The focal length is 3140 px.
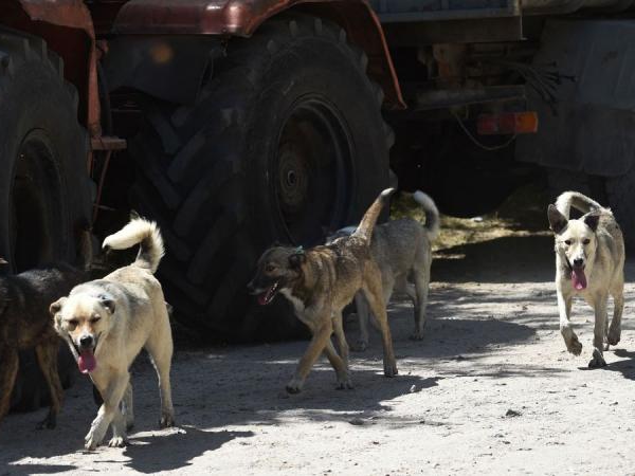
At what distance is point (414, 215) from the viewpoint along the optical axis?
3003 centimetres

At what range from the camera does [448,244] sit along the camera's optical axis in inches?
1101

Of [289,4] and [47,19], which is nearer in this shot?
[47,19]

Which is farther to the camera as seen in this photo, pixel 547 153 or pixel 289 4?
pixel 547 153

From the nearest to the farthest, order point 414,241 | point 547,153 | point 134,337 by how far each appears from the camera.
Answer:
1. point 134,337
2. point 414,241
3. point 547,153

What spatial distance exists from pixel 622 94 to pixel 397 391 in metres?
8.74

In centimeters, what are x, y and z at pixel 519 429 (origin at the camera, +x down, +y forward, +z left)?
(82, 1334, -86)

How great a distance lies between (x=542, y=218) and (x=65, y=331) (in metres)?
17.2

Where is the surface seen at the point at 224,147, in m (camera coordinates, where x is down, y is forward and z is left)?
(-0.50, 17.26, 0.51)

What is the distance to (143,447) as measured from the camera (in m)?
13.2

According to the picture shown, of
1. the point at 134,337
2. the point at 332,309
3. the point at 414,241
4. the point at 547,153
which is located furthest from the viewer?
the point at 547,153

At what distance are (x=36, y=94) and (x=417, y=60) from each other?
9564 millimetres

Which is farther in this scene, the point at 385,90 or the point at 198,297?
the point at 385,90

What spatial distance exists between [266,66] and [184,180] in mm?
1198

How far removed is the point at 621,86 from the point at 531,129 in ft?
3.00

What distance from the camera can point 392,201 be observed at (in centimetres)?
2749

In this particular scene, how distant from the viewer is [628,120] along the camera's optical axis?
78.4 ft

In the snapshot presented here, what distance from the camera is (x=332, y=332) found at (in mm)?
17063

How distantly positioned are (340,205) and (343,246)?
9.98ft

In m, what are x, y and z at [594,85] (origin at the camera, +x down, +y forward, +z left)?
(-1.15, 23.71, -2.09)

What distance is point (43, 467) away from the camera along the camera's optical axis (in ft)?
41.0

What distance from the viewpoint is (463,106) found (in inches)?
933

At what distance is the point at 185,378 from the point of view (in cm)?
1644
